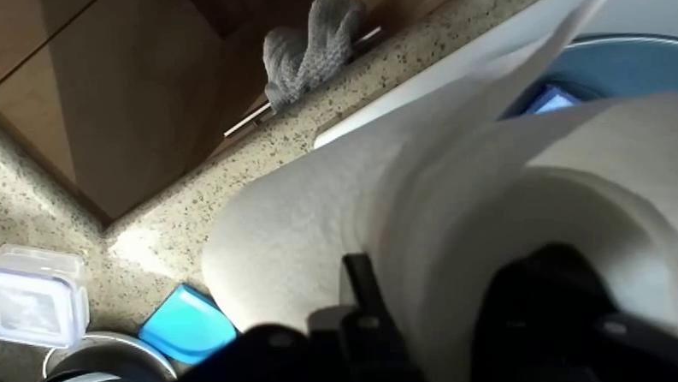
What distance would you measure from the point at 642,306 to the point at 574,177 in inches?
1.37

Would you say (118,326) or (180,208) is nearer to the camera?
(180,208)

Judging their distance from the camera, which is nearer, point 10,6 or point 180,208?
point 180,208

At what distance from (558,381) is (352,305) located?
53 millimetres

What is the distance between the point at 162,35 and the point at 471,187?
103.1 centimetres

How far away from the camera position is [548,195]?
0.16 meters

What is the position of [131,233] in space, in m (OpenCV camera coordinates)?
(-0.228, 0.046, 0.668)

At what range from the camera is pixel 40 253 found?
678 millimetres

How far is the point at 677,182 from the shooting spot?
162 mm

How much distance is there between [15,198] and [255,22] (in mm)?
757

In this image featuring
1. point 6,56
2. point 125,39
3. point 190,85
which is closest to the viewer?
point 6,56

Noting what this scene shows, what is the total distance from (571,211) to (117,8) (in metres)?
0.99

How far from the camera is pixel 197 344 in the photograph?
2.439 ft

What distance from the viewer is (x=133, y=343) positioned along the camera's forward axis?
72.0 cm

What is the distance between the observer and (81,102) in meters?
0.81

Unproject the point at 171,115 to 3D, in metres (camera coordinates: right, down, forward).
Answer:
(-0.267, -0.120, 0.987)

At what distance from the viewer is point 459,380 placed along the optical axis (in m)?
0.13

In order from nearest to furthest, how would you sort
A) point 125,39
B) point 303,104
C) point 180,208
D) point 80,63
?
point 303,104 → point 180,208 → point 80,63 → point 125,39

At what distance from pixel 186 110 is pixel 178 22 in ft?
0.75

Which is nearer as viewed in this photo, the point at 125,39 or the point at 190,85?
the point at 125,39

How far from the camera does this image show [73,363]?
0.70 metres

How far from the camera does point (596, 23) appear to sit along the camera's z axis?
528mm

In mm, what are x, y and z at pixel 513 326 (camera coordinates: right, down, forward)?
(36, 28, 131)
